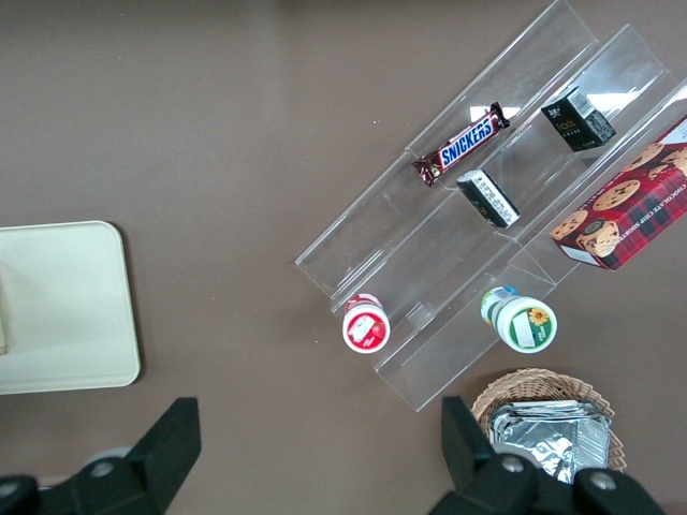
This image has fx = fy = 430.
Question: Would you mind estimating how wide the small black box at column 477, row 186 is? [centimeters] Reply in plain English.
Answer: About 3.5cm.

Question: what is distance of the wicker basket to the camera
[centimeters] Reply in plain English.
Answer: Its depth is about 62.8cm.

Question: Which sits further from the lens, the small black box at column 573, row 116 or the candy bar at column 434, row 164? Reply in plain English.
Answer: Probably the candy bar.

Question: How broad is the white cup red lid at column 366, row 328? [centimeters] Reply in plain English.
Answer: It's about 4.8cm across.

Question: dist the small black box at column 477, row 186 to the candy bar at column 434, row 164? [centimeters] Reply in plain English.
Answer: About 10.6cm, straight-line.

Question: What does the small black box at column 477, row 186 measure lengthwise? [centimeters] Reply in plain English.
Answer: 7.4cm or so.

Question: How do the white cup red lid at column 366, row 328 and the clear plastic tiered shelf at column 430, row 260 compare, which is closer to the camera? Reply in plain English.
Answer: It's the white cup red lid.

